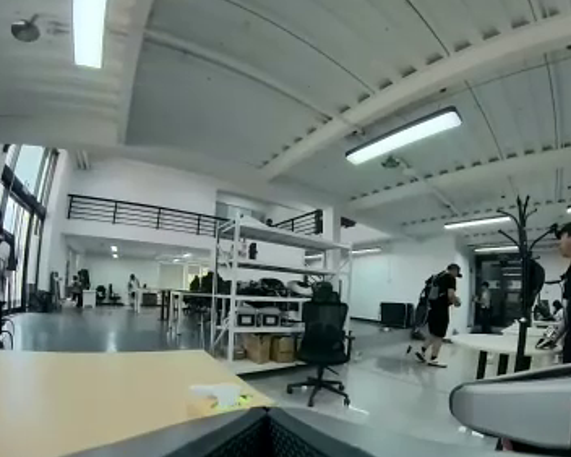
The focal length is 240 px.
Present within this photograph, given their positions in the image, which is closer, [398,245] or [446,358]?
[446,358]

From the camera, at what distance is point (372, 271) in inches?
233.40

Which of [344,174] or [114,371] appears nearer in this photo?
[114,371]

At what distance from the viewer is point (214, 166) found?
3.22m

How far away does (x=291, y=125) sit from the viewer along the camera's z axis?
274.1cm

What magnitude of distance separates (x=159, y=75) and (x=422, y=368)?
4.83 metres

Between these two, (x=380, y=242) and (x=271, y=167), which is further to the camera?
(x=380, y=242)

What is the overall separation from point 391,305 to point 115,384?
19.661 ft

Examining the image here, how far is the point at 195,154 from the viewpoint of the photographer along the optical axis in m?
3.07

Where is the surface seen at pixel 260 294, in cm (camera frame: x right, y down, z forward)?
(-30.0, 78.1, 284.9)

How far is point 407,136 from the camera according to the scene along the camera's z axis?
7.240ft

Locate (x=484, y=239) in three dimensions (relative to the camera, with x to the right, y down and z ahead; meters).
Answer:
(5.078, 0.011, 5.491)

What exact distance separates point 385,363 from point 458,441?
2.18 m

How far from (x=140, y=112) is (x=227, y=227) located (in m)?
1.61

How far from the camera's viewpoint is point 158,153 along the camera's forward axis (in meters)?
2.77

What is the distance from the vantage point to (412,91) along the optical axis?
1923mm

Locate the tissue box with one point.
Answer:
[219, 401]

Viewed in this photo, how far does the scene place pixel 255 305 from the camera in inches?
118.20
